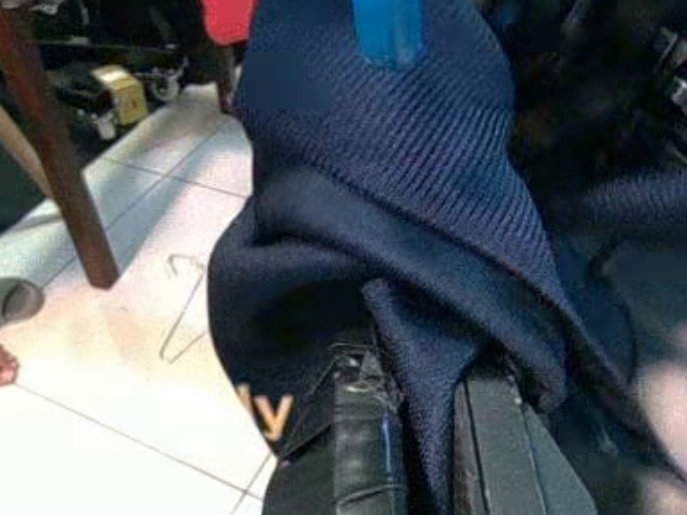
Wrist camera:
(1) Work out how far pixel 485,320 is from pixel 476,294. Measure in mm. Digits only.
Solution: 3
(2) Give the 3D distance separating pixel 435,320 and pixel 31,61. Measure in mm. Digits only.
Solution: 1022
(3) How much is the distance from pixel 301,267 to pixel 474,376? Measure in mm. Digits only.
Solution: 27
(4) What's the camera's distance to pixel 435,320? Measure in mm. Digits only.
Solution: 86
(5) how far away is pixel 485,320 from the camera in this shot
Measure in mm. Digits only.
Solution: 84
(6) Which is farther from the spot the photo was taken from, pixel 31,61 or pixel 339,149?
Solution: pixel 31,61
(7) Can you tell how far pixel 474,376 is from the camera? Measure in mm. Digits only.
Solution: 82
